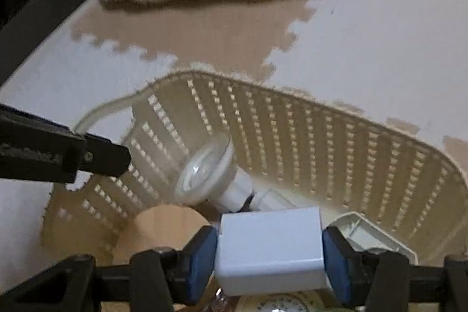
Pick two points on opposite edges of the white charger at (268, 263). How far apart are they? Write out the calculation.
Actual span ~ 3.2 cm
Edge pixels: (265, 211), (271, 292)
Span in pixels = sqrt((271 - 265)**2 + (292 - 211)**2) = 81 px
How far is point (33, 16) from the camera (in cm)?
41.1
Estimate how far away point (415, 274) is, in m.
0.09
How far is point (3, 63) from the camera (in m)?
0.39
